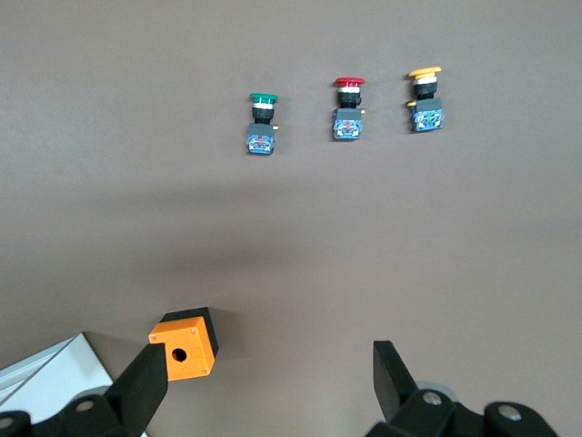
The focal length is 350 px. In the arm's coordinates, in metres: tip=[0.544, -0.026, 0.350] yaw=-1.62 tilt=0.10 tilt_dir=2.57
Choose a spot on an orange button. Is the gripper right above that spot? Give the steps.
Orange button: at (424, 98)
Where the gripper would land: (294, 212)
Error right in the picture: about 0.171 m
Error up in the picture: about 0.154 m
Picture right, in the arm's axes = (cos(yaw), sin(yaw)) = (cos(-1.62), sin(-1.62)) = (-0.049, -0.999)
Picture up, in the arm's axes = (-sin(yaw), cos(yaw)) = (0.999, -0.049)
Move = error right * picture right + error up * picture up = 0.171 * (-0.049, -0.999) + 0.154 * (0.999, -0.049) = (0.145, -0.178) m
Goal = tip + move = (0.544, -0.026) + (0.145, -0.178) = (0.689, -0.204) m
Distance to move = sqrt(0.145^2 + (-0.178)^2) = 0.230 m
Lined up (within 0.02 m)? 0.230 >= 0.02, so no
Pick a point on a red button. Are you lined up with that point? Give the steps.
Red button: at (347, 108)
Where the gripper would land: (294, 212)
Error right in the picture: about 0.070 m
Error up in the picture: about 0.141 m
Picture right, in the arm's axes = (cos(yaw), sin(yaw)) = (cos(-1.62), sin(-1.62)) = (-0.049, -0.999)
Picture up, in the arm's axes = (-sin(yaw), cos(yaw)) = (0.999, -0.049)
Move = error right * picture right + error up * picture up = 0.070 * (-0.049, -0.999) + 0.141 * (0.999, -0.049) = (0.137, -0.077) m
Goal = tip + move = (0.544, -0.026) + (0.137, -0.077) = (0.681, -0.103) m
Distance to move = sqrt(0.137^2 + (-0.077)^2) = 0.157 m
Lined up (within 0.02 m)? 0.157 >= 0.02, so no
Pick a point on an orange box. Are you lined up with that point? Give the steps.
Orange box: at (184, 343)
Where the gripper would land: (294, 212)
Error right in the picture: about -0.156 m
Error up in the picture: about -0.175 m
Picture right, in the arm's axes = (cos(yaw), sin(yaw)) = (cos(-1.62), sin(-1.62)) = (-0.049, -0.999)
Picture up, in the arm's axes = (-sin(yaw), cos(yaw)) = (0.999, -0.049)
Move = error right * picture right + error up * picture up = -0.156 * (-0.049, -0.999) + (-0.175) * (0.999, -0.049) = (-0.167, 0.164) m
Goal = tip + move = (0.544, -0.026) + (-0.167, 0.164) = (0.377, 0.138) m
Distance to move = sqrt((-0.167)^2 + 0.164^2) = 0.234 m
Lined up (within 0.02 m)? 0.234 >= 0.02, so no
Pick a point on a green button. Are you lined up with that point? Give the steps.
Green button: at (263, 124)
Where the gripper would land: (294, 212)
Error right in the picture: about -0.039 m
Error up in the picture: about 0.123 m
Picture right, in the arm's axes = (cos(yaw), sin(yaw)) = (cos(-1.62), sin(-1.62)) = (-0.049, -0.999)
Picture up, in the arm's axes = (-sin(yaw), cos(yaw)) = (0.999, -0.049)
Move = error right * picture right + error up * picture up = -0.039 * (-0.049, -0.999) + 0.123 * (0.999, -0.049) = (0.125, 0.033) m
Goal = tip + move = (0.544, -0.026) + (0.125, 0.033) = (0.669, 0.007) m
Distance to move = sqrt(0.125^2 + 0.033^2) = 0.129 m
Lined up (within 0.02 m)? 0.129 >= 0.02, so no
